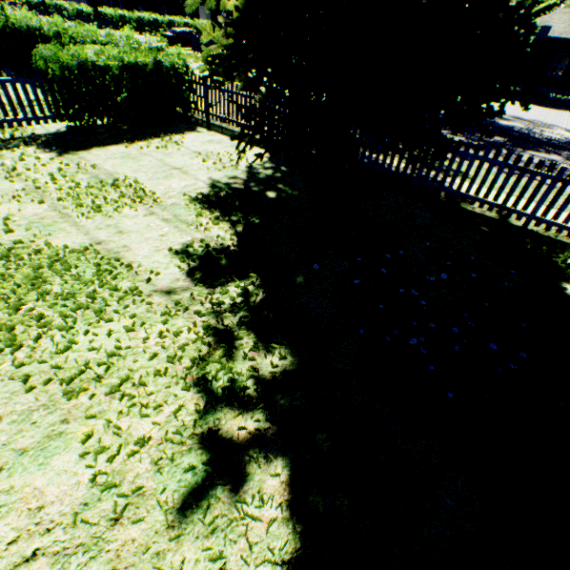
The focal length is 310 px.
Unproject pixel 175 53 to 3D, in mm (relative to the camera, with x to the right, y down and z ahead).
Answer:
(-3558, -7517, 10097)

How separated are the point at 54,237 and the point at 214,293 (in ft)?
9.00

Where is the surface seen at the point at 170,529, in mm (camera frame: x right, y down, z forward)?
(-802, 1706, 2109)

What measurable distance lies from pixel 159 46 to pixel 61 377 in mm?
10722

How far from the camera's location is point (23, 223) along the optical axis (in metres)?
4.85

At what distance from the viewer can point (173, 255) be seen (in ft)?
14.7

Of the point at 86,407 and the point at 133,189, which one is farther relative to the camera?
the point at 133,189

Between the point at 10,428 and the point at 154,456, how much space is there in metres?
1.23

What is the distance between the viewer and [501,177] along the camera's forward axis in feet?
28.9

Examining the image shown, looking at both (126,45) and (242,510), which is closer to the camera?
(242,510)

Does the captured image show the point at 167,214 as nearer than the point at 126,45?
Yes

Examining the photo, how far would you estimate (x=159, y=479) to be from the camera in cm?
233

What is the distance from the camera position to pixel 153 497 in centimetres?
224

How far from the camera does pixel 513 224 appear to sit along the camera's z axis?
6620 mm

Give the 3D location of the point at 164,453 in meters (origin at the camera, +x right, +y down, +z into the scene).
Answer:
(-0.99, 1.38, 2.48)

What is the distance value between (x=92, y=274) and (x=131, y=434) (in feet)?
7.65

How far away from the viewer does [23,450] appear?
2.41m

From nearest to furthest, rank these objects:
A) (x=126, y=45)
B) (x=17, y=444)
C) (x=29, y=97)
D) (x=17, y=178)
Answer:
(x=17, y=444) → (x=17, y=178) → (x=29, y=97) → (x=126, y=45)

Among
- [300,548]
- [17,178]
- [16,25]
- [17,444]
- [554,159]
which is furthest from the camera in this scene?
[16,25]

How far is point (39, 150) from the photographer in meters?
7.26

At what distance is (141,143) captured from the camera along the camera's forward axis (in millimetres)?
8329

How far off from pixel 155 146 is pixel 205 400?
7.59 meters

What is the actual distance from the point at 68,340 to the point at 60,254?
5.80 ft
